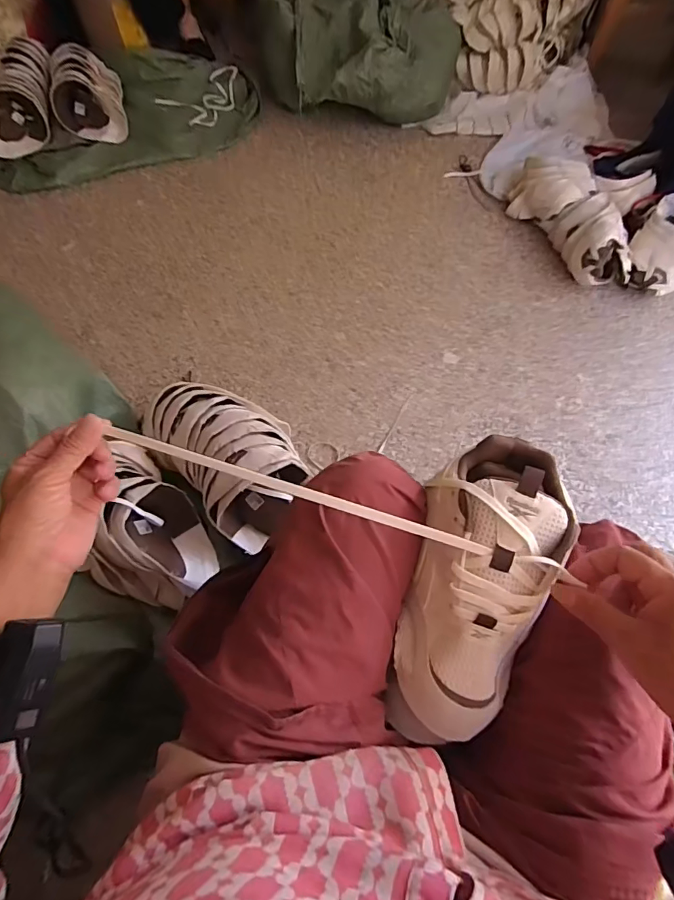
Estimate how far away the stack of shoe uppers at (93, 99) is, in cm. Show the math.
Edges: (86, 48), (86, 141)
Real span ≈ 27.5 cm
Apparent span = 141 - 48 = 93 px
Focal length ≈ 460 px
Depth = focal length · real span / apparent span = 460 · 27.5 / 93 = 136.0 cm
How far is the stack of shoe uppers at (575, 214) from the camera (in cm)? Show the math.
Edges: (522, 171), (629, 276)
Real span ≈ 37.1 cm
Apparent span = √((629 - 522)² + (276 - 171)²) = 150 px
Depth = focal length · real span / apparent span = 460 · 37.1 / 150 = 113.8 cm
